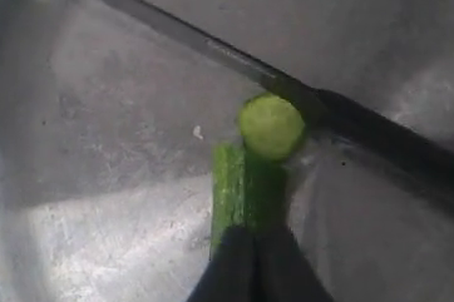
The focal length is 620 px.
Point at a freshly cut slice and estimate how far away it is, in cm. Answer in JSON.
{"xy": [271, 127], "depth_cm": 20.4}
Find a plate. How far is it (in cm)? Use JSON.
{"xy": [100, 248], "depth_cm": 21.1}
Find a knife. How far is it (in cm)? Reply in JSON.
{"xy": [351, 117], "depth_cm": 21.8}
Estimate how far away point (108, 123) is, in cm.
21.8
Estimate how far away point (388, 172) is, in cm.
21.6
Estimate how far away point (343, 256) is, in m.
0.21
